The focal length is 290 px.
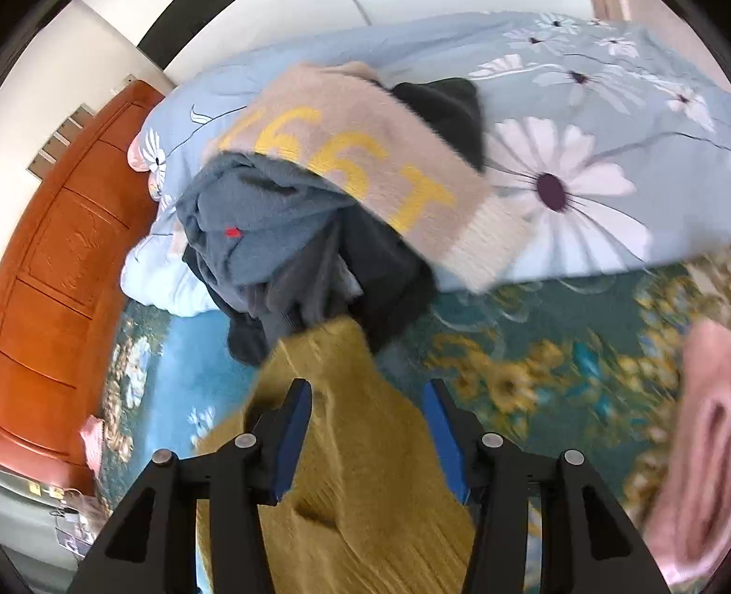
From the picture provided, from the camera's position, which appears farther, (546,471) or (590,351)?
(590,351)

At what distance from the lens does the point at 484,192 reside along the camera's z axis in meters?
0.20

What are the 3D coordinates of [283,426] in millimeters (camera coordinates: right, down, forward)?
(-26, 41, 83)

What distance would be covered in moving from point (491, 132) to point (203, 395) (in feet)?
1.72

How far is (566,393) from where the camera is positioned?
0.18 meters

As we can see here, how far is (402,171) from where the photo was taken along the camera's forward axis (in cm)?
19.7

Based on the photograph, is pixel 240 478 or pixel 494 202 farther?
pixel 494 202

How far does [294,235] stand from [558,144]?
27.4cm

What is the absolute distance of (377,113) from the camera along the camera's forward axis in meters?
0.19

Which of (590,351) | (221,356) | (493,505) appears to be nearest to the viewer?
(493,505)

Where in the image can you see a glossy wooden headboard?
(52, 295)

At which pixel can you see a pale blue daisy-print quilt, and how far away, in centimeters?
(578,176), 19.5 centimeters

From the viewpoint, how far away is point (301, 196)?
8.39 inches

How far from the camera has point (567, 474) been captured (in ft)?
0.17

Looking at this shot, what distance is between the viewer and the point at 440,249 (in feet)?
0.72

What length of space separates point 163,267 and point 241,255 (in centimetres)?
35.7

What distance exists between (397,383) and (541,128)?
1.002ft

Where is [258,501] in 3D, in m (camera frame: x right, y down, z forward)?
(-0.029, 0.055, 0.059)

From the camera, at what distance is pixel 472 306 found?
0.25 metres
